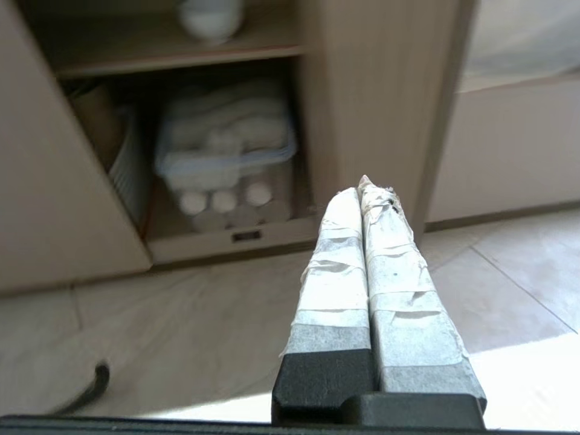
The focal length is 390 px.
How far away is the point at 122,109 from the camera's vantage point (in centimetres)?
107.4

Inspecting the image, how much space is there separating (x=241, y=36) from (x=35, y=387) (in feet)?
2.75

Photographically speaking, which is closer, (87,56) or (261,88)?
(87,56)

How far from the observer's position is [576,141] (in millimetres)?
861

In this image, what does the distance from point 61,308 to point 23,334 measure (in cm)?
8.9

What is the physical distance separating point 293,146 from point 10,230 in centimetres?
59.7

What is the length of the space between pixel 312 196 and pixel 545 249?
0.63 meters

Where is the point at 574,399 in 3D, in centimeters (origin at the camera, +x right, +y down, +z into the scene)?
(56.1, 36.1, 71.0)

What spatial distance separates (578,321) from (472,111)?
0.54 meters

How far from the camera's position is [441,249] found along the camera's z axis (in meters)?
0.98

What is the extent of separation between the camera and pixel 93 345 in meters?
0.91

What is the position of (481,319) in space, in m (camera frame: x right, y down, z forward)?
(0.434, 0.232, 0.845)

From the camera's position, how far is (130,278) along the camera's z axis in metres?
1.02

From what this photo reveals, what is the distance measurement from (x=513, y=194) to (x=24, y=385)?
1.21 m

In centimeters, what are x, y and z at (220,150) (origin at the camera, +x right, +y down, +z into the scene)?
(-15.4, -15.2, 90.0)

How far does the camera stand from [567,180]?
3.122 feet

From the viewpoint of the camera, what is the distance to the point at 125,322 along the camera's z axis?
3.086 feet

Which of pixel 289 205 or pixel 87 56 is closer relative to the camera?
pixel 87 56

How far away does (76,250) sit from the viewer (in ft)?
2.97

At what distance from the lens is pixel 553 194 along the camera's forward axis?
97.8 centimetres

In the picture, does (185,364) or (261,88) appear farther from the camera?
(261,88)
